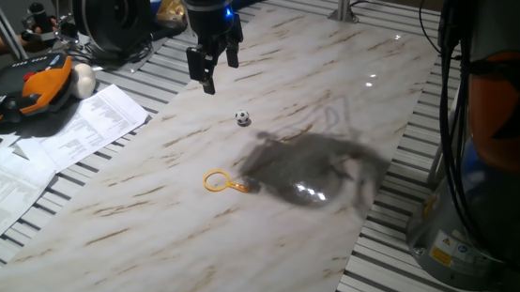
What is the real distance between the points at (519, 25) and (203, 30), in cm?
47.3
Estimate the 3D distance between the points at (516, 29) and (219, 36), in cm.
47.9
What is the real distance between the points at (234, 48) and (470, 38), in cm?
45.1
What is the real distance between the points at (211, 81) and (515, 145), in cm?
50.9
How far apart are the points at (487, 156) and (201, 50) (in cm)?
48.1
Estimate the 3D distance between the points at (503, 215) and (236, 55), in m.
0.547
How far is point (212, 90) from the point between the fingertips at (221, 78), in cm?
5.0
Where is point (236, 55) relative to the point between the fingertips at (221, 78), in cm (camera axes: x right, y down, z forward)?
2.7, -4.4, 0.1
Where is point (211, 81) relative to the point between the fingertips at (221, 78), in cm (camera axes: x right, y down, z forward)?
-1.2, 1.6, -5.2
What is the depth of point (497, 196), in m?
0.653
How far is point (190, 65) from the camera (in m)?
0.749
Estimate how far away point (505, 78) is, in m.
0.481
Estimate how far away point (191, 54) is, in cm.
73.3
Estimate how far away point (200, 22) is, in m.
0.715
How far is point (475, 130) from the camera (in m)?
0.527
